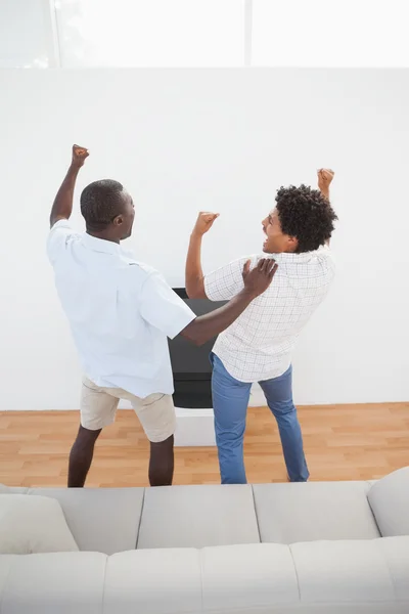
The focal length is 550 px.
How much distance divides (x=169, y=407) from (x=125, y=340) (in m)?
0.37

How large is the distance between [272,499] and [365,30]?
248 cm

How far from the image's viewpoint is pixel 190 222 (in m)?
3.09

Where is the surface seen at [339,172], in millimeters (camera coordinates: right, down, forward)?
(745, -739, 3021)

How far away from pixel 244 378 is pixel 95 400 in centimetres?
56

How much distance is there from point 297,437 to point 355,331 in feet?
3.73

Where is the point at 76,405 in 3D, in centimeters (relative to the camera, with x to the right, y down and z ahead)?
(-78, 60, 333)

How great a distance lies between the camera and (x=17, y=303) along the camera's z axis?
3.17 meters

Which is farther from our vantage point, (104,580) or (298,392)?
(298,392)

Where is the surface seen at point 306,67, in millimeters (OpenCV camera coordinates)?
(539, -1270, 2910)

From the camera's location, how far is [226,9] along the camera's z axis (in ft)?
9.42

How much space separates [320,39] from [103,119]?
4.07 ft

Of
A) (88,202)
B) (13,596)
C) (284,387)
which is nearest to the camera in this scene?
(13,596)

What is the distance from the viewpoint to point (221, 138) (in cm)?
296

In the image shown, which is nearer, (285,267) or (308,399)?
(285,267)

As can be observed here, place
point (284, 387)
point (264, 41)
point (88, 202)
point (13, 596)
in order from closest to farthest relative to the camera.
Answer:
point (13, 596) → point (88, 202) → point (284, 387) → point (264, 41)

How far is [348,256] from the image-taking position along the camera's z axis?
316 cm

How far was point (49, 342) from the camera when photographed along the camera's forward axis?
3.24 meters

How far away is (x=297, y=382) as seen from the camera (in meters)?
3.34

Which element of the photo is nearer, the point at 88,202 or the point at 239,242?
the point at 88,202

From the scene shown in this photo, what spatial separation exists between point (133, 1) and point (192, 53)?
1.28 ft

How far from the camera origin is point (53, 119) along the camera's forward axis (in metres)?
2.90

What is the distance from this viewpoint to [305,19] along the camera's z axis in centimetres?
290
